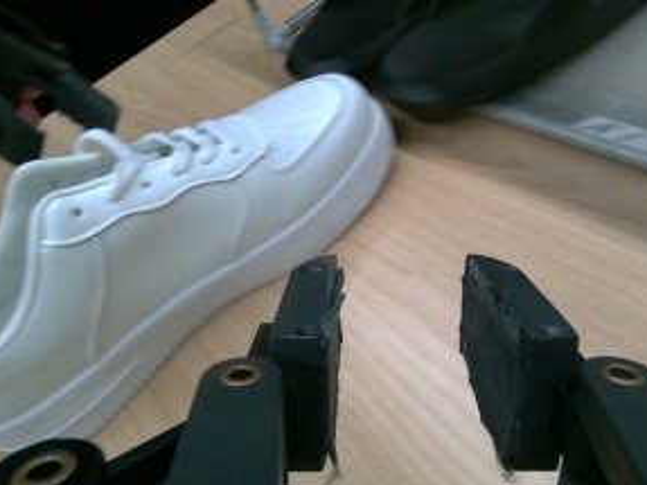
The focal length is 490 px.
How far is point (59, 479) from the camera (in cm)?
5.4
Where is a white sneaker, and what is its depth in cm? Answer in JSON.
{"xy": [152, 226], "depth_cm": 22.0}
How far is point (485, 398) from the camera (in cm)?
9.2
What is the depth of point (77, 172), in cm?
23.4
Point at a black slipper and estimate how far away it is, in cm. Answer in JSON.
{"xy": [488, 43], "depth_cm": 29.4}
